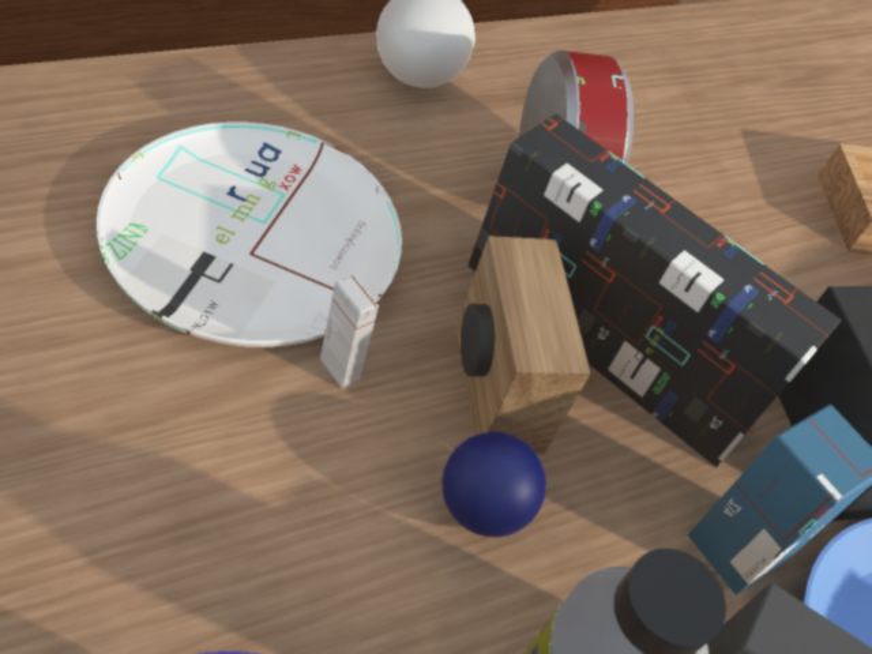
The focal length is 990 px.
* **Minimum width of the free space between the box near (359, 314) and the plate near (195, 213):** 0.5 cm
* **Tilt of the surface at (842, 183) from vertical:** 0 deg
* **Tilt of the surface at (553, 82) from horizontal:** 90 deg
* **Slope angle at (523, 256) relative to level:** 0 deg
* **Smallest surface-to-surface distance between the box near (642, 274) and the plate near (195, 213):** 3.6 cm
